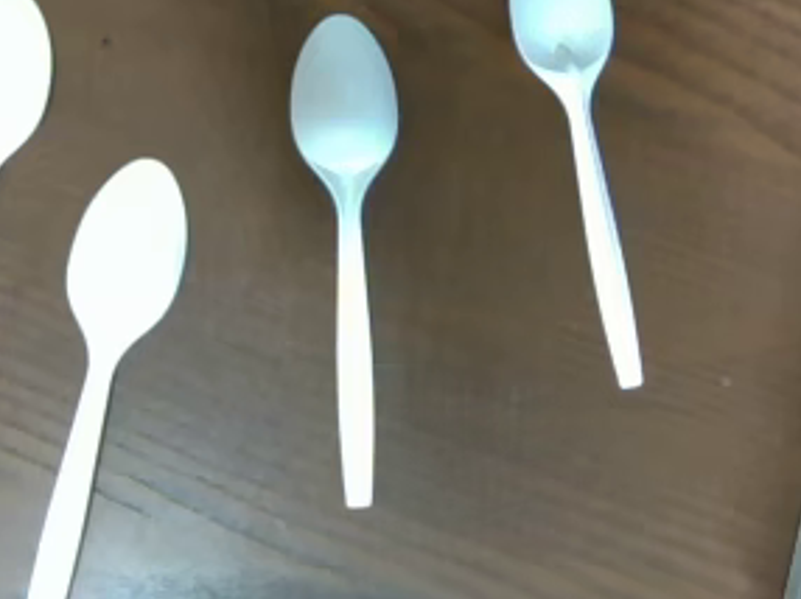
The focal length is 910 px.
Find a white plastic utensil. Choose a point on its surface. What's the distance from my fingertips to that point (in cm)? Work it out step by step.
Where the fingertips would meet: at (372, 497), depth ≈ 9.5 cm
White plastic utensil: at (340, 99), depth ≈ 31.7 cm
Ahead = object depth - fingertip depth = 31.7 - 9.5 = 22.2 cm
Right of the fingertips ≈ -1.3 cm
Down from the fingertips ≈ -6.0 cm
Straight-line distance = √(ahead² + right² + down²) = √(22.2² + (-1.3)² + (-6.0)²) = 23.0 cm
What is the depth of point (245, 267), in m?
0.310
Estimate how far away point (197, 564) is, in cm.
29.4
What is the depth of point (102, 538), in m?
0.293
